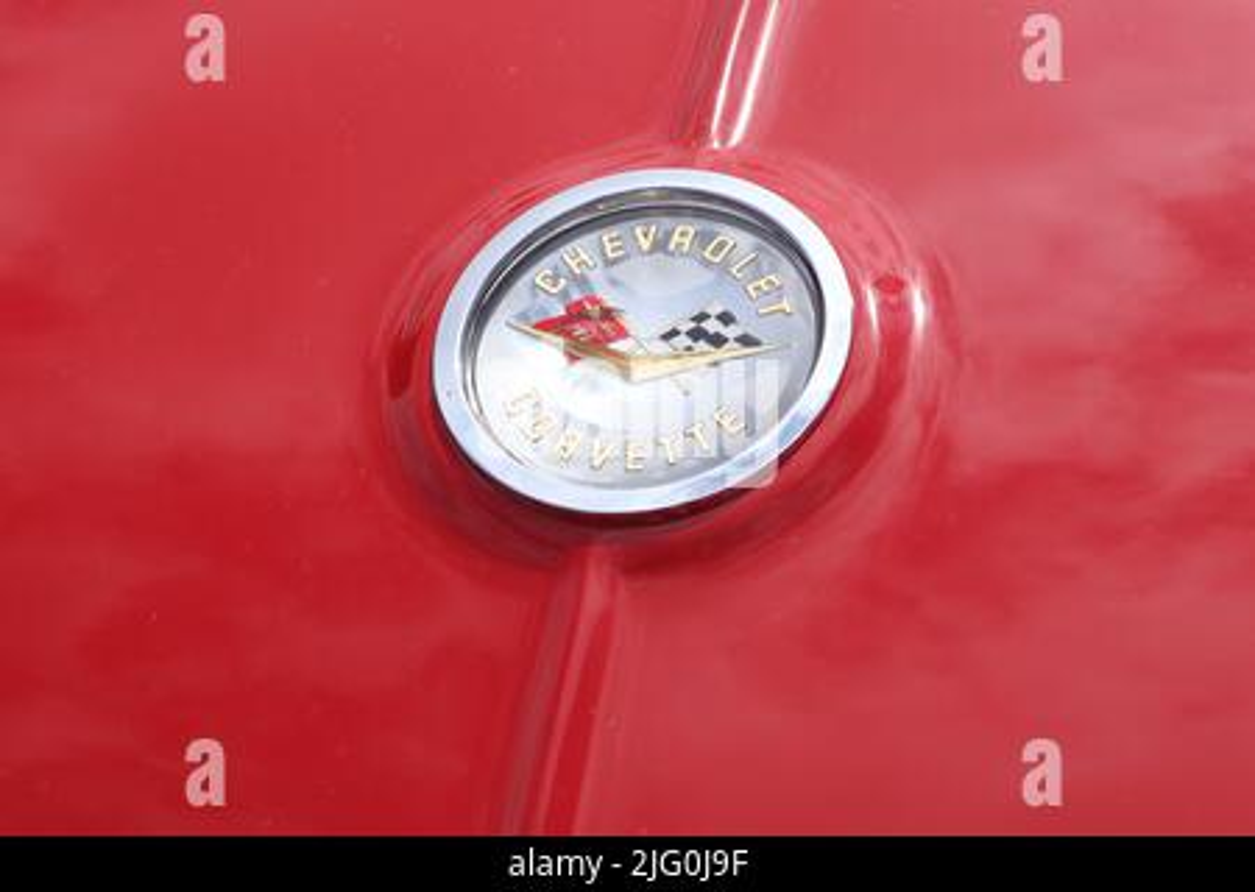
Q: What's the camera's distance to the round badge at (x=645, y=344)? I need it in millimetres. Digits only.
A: 774
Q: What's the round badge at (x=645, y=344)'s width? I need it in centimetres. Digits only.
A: 10.3
